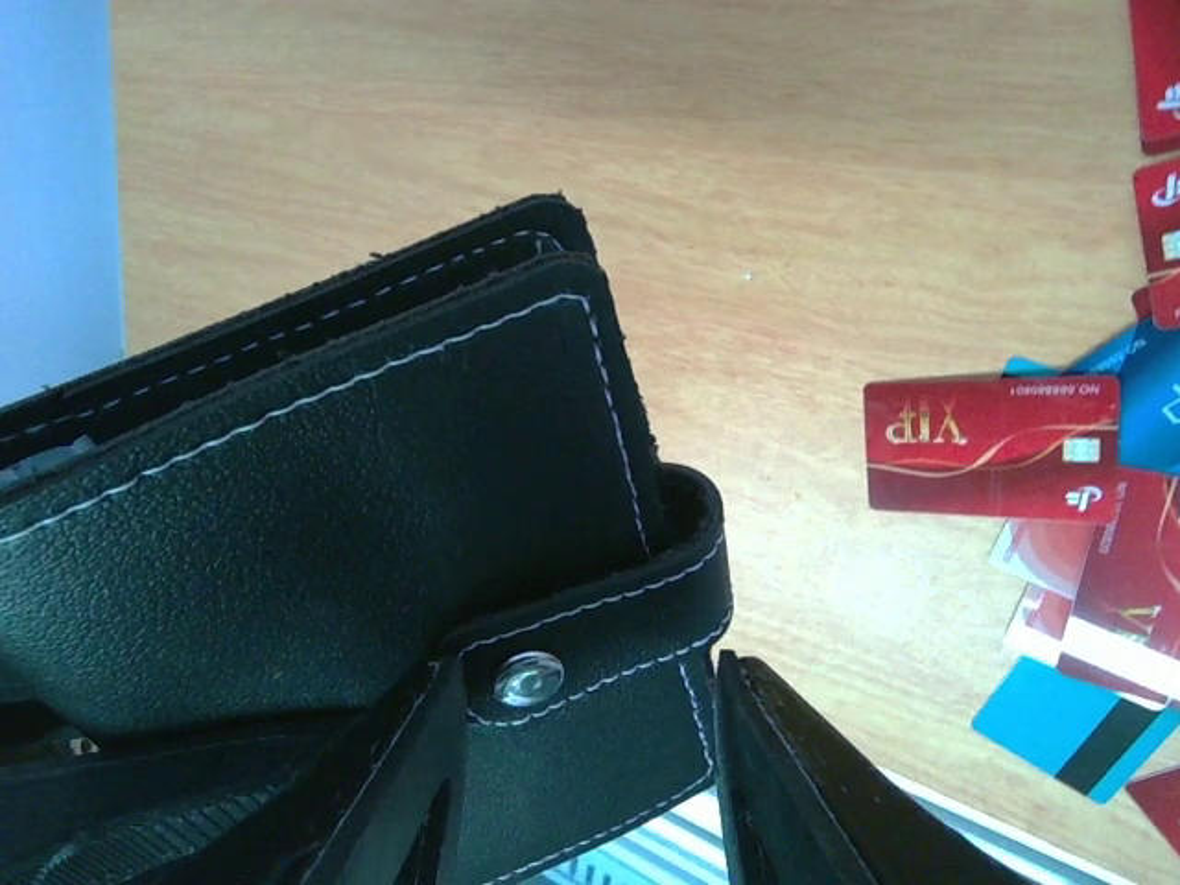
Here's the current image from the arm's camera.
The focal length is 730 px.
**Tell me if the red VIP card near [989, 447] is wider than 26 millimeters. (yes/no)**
Yes

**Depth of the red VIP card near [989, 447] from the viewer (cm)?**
About 27.4 centimeters

